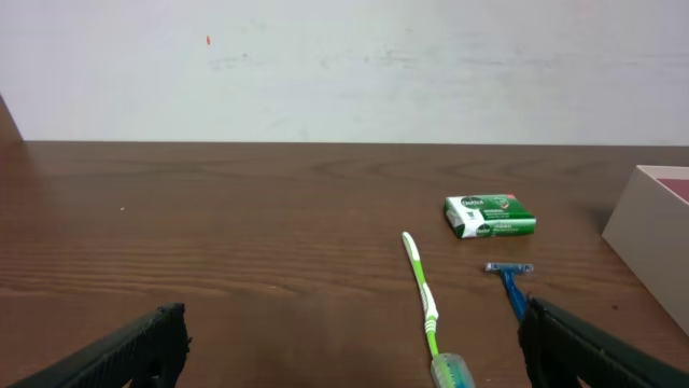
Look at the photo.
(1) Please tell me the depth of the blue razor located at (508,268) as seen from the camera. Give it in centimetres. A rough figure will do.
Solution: I'd estimate 34cm.
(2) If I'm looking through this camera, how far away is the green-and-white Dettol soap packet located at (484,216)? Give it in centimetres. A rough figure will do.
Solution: The camera is 38cm from the green-and-white Dettol soap packet located at (484,216).
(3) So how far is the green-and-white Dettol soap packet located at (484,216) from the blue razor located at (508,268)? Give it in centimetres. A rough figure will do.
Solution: Close to 7cm.
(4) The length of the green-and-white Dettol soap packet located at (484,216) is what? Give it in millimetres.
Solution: Roughly 92mm at its longest.
